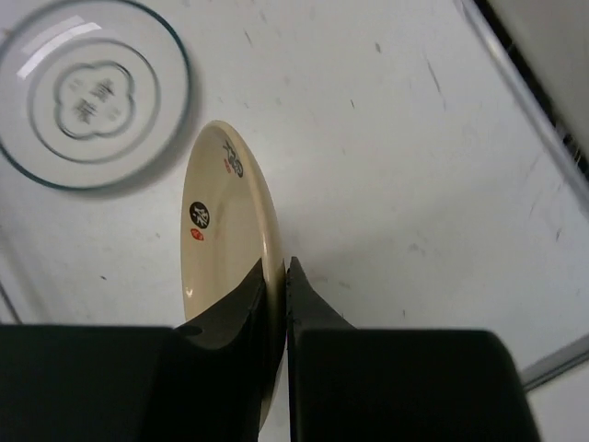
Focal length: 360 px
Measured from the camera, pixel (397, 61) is 12.9in away.
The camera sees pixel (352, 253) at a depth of 12.0in.
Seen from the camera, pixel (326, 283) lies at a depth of 11.9in.
